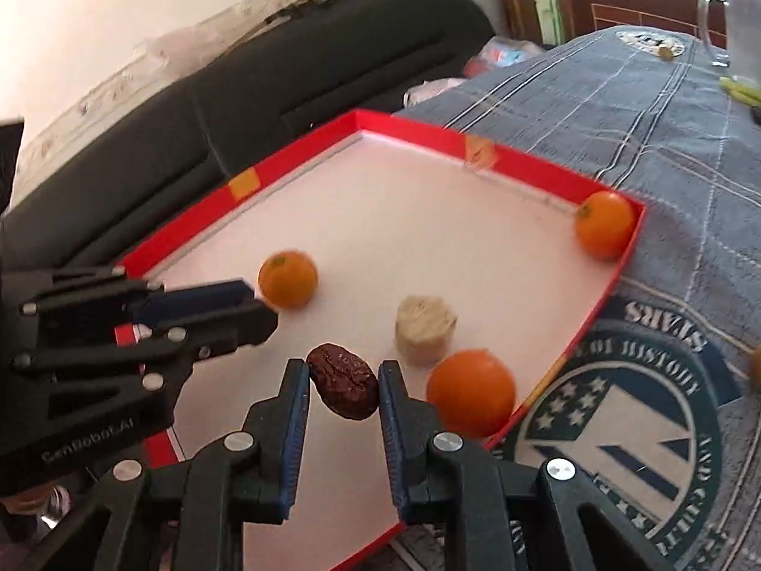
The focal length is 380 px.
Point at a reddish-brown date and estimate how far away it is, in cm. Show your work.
Pixel: (345, 388)
Edge pixels: (319, 394), (370, 368)
Size in pixels = sqrt((370 - 319)^2 + (394 - 368)^2) = 57 px
Real size: about 1.8 cm
Depth = focal length * real size / size in pixels = 380 * 1.8 / 57 = 12.0 cm
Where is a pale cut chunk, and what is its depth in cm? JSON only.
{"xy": [424, 329], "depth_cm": 14.5}
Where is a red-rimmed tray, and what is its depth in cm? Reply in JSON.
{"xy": [481, 153], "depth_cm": 23.5}
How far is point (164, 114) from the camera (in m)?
0.827
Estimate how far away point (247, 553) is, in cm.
12.0
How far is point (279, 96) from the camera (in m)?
0.897
